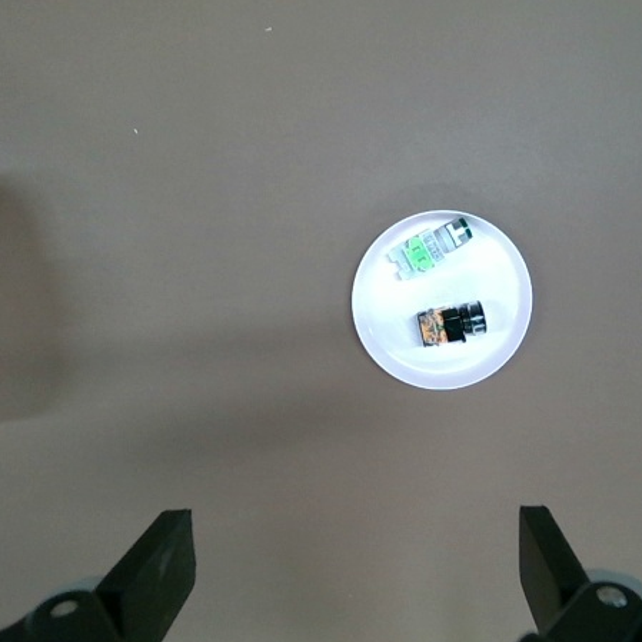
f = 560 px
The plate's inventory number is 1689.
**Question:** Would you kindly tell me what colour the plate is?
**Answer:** The plate is white.

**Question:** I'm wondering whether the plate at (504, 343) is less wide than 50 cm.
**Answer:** Yes.

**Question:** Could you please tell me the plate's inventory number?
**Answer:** The plate's inventory number is 1689.

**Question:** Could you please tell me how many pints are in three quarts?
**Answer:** Six pints.

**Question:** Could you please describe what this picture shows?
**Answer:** A round plate holding two small objects, one clear and green and the other black and orange, sits on a plain greyish-brown surface, with two dark gripper fingers at the bottom edge.

